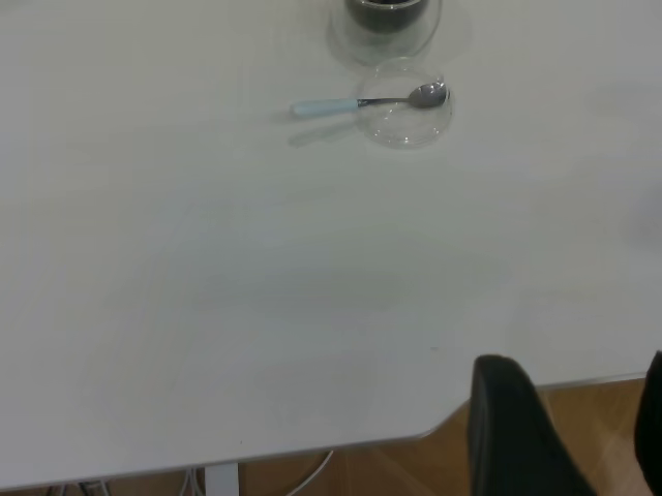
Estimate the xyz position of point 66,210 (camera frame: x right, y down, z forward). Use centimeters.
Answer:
(-23.0, -3.9, 54.2)

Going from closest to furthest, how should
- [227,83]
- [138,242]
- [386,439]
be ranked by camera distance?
[386,439], [138,242], [227,83]

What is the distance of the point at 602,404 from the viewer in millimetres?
1275

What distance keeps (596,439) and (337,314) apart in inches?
37.78

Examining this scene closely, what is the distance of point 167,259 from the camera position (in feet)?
1.713

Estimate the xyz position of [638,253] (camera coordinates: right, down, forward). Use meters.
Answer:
(0.243, -0.002, 0.518)

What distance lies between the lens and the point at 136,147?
0.566m

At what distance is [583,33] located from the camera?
1.998 ft

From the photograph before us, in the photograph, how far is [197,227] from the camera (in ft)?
1.750

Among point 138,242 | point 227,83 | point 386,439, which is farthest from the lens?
point 227,83

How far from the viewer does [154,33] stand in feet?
2.029

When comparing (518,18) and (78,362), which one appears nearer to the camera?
(78,362)

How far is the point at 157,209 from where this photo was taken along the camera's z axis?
0.541m

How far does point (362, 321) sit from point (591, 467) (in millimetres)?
947

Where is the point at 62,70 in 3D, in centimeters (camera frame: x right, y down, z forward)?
(-25.9, -17.4, 60.1)

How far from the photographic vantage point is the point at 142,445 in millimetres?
464

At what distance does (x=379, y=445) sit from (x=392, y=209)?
194mm

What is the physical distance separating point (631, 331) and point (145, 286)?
0.383m

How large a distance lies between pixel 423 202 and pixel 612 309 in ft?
0.564

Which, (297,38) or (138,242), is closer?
(138,242)

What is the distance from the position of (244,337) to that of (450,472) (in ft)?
2.720

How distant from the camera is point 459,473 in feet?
3.913

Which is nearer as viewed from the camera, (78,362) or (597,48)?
(78,362)
